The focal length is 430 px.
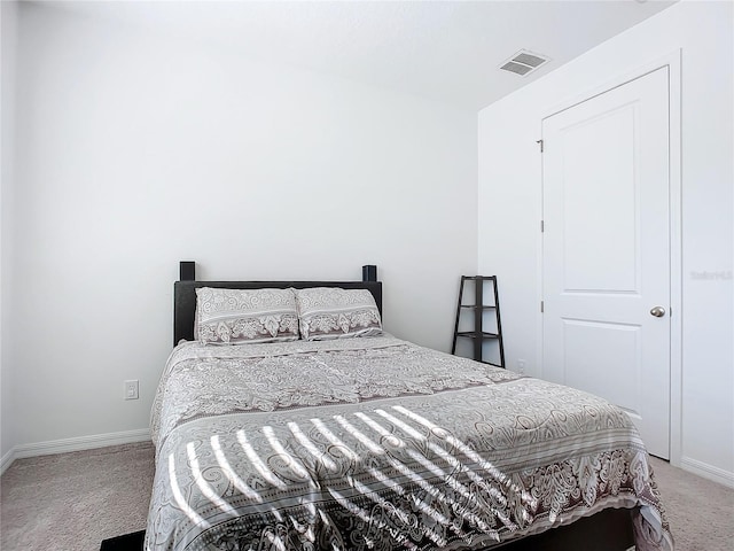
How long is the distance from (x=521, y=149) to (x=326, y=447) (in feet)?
10.3

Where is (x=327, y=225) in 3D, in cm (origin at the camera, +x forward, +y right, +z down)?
(326, -30, -38)

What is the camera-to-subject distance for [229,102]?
296 cm

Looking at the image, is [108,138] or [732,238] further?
[108,138]

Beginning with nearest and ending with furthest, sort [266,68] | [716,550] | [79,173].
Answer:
[716,550] → [79,173] → [266,68]

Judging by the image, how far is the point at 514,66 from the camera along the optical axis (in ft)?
10.2

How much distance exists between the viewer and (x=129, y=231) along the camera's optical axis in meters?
2.67

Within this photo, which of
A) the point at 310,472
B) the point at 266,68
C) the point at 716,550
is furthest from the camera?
the point at 266,68

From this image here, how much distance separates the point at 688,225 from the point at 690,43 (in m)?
1.00

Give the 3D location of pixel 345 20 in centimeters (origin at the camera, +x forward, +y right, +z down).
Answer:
(257, -13, -152)

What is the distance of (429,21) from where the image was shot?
8.53 ft

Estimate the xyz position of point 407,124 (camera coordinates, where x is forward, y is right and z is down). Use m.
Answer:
(3.58, 0.34, -1.25)

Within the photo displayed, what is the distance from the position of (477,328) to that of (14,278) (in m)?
3.21

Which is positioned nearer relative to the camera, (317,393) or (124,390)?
(317,393)

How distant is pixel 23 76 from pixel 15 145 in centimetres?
40

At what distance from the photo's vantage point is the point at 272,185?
3074 mm

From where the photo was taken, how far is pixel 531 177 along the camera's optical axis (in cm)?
339

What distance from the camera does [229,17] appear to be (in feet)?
8.39

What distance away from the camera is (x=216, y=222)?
2.90 m

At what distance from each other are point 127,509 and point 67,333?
3.91ft

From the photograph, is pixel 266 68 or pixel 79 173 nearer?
pixel 79 173

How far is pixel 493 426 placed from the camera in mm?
1202

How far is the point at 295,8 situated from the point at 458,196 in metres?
2.01
